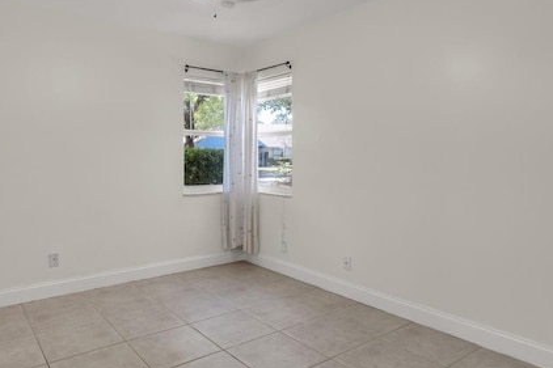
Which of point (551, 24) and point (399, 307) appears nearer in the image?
point (551, 24)

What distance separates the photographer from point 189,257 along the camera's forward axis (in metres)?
4.46

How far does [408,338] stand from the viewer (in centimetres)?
298

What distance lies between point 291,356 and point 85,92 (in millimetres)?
2829

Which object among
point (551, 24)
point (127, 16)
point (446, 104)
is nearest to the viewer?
point (551, 24)

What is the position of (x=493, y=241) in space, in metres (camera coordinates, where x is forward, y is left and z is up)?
(2.82, -1.40, -0.36)

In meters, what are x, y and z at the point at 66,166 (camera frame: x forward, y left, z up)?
(3.51, 1.91, 0.16)

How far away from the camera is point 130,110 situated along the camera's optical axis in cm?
389

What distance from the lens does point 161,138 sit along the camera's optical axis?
415cm

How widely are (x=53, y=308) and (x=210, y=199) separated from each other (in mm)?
1900

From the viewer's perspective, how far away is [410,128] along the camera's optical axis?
3.19 metres

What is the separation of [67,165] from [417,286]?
3.10 metres

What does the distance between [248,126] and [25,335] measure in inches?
112

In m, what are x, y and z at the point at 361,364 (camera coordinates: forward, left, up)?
(2.61, -0.49, -1.08)

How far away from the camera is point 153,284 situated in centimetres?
391

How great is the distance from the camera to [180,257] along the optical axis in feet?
14.4

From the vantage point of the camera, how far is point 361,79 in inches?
138

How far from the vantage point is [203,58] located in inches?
173

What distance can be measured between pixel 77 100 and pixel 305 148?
7.28 feet

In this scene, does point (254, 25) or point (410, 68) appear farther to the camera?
point (254, 25)

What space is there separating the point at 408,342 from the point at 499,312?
23.8 inches

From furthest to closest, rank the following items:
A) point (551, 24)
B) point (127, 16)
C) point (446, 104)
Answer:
1. point (127, 16)
2. point (446, 104)
3. point (551, 24)

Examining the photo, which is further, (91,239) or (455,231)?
(91,239)
